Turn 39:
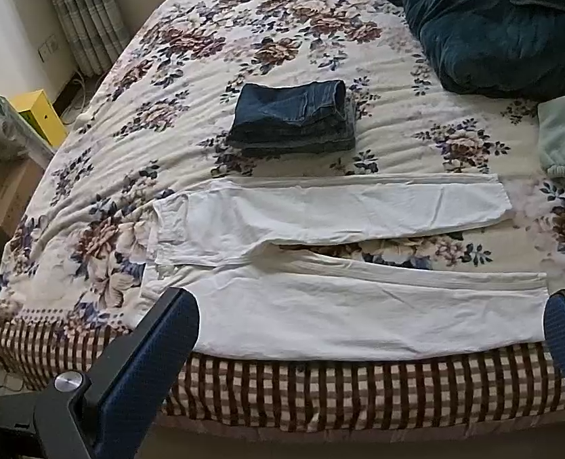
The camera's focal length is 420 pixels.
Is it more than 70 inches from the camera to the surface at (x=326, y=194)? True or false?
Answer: false
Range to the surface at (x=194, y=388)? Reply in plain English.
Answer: Estimated at 33.1 inches.
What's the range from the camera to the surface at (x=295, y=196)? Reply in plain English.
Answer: Around 43.5 inches.
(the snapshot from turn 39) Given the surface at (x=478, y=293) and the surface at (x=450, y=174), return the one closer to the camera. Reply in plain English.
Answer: The surface at (x=478, y=293), it seems.
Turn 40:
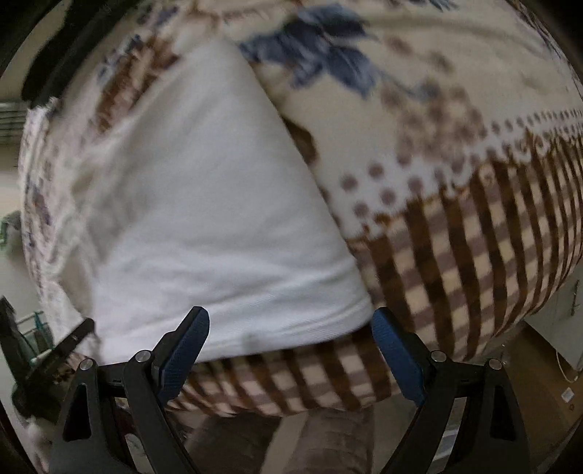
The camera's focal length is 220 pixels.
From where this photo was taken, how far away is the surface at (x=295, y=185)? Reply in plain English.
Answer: Estimated at 5.3 inches.
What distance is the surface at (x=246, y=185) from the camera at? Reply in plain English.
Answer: Looks like 5.4 inches.
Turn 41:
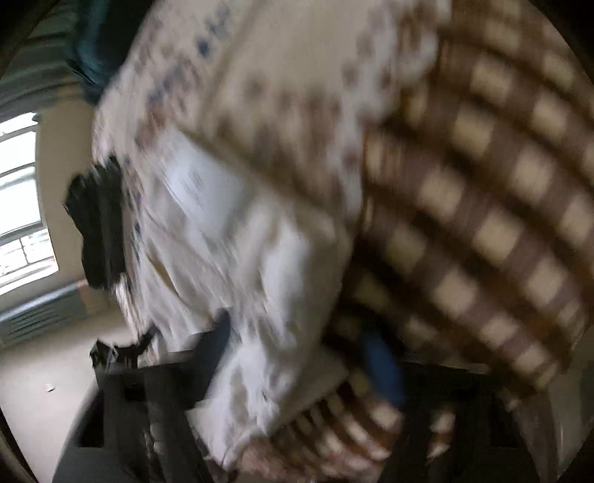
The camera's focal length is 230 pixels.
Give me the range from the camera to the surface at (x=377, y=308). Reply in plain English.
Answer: About 4.2 inches from the camera.
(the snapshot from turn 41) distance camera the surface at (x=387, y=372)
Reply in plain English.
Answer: 2.8 inches, roughly.
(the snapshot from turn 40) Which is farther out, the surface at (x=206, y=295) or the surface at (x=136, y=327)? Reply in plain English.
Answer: The surface at (x=136, y=327) is deeper.
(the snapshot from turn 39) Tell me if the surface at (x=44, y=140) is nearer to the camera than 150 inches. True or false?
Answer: true
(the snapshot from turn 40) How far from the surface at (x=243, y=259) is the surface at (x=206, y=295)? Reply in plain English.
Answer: They're about 1.8 inches apart.
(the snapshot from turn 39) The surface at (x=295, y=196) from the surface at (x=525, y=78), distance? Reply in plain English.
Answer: About 32.3 inches, straight-line.
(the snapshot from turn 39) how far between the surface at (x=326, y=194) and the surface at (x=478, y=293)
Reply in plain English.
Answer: Just about 18.4 inches.
